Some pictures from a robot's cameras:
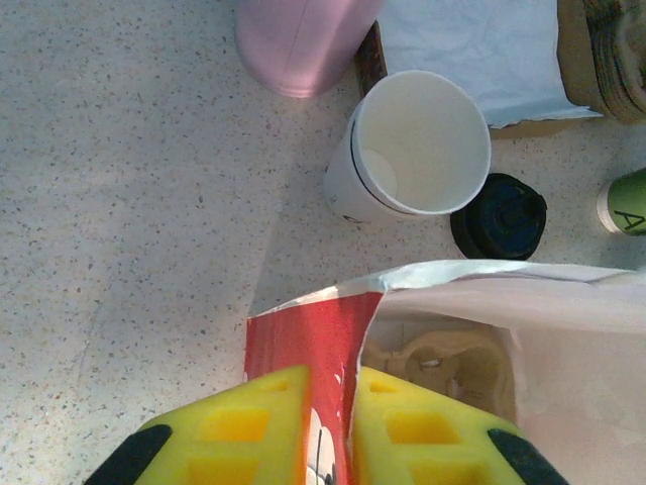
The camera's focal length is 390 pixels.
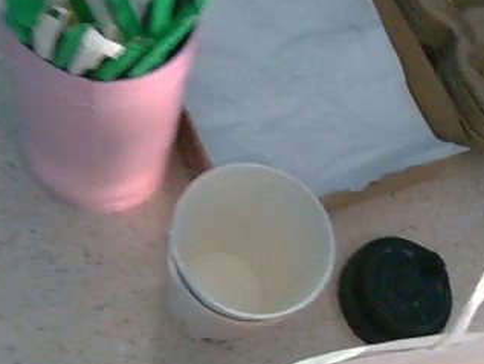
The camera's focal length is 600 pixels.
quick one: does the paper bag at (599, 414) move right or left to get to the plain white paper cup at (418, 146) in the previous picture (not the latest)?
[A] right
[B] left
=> [B] left
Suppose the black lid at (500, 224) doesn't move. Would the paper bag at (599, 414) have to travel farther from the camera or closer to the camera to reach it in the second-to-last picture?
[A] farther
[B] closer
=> [A] farther
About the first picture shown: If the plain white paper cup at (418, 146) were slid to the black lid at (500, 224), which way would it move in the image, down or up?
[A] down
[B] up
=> [A] down
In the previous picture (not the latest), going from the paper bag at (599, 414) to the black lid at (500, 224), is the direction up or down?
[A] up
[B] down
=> [A] up
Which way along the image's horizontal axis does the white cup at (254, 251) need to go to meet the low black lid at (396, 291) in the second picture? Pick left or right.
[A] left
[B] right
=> [B] right
